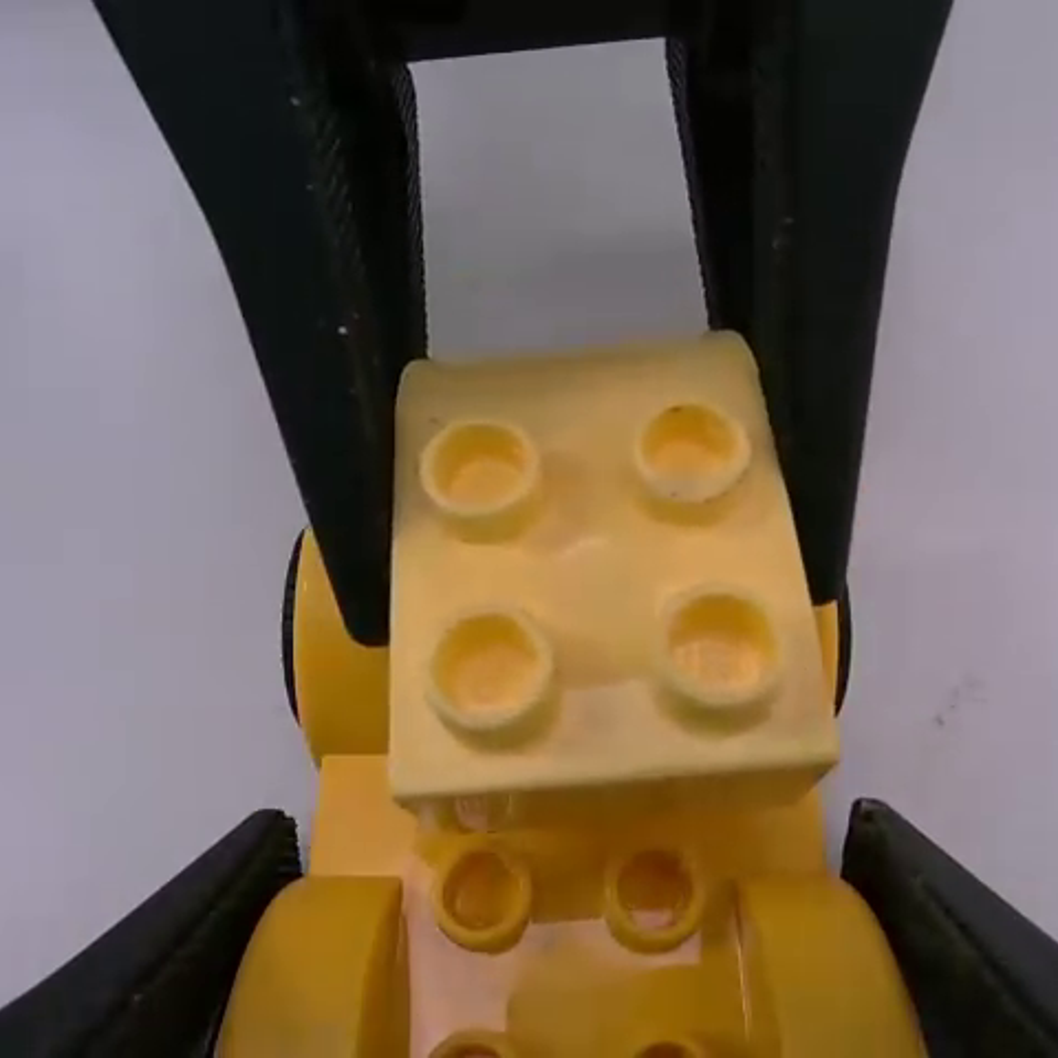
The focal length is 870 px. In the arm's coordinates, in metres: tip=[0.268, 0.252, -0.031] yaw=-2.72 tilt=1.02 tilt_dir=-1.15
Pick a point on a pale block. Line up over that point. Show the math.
Pale block: at (609, 583)
Spot straight below the gripper: (566, 856)
Error right in the picture ≈ 0.003 m
Error up in the picture ≈ 0.013 m
Picture right, in the arm's axes = (cos(yaw), sin(yaw)) = (cos(-2.72), sin(-2.72)) = (-0.912, -0.409)
Picture up, in the arm's axes = (-sin(yaw), cos(yaw)) = (0.409, -0.912)
Move = error right × picture right + error up × picture up = 0.003 × (-0.912, -0.409) + 0.013 × (0.409, -0.912) = (0.003, -0.013) m
Target = tip + move = (0.268, 0.252) + (0.003, -0.013) = (0.271, 0.239) m
Length of the move = √(0.003² + (-0.013)²) = 0.013 m
Lined up before moving (within 0.02 m)? 0.013 < 0.02, so yes
